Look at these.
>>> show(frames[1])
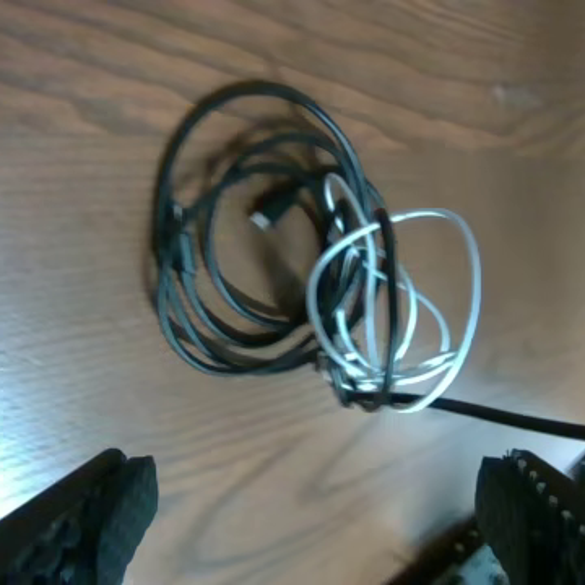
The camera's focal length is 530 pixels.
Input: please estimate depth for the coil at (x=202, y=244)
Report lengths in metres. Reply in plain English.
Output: 0.251 meters or so.
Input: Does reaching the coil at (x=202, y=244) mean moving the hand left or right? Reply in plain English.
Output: Going by the photo, left.
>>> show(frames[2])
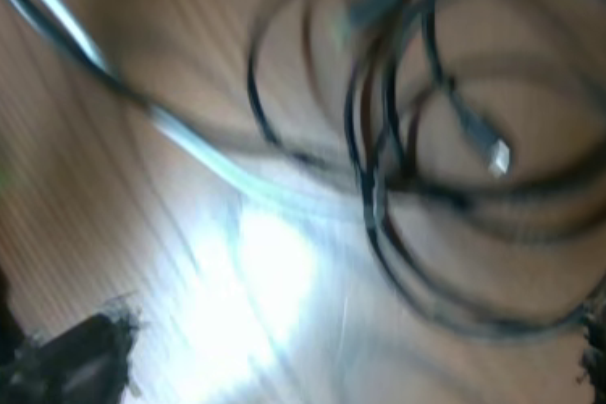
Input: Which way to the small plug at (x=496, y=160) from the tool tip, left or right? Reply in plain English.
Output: That's right.
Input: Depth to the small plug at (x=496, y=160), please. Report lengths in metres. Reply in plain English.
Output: 0.244 meters or so.
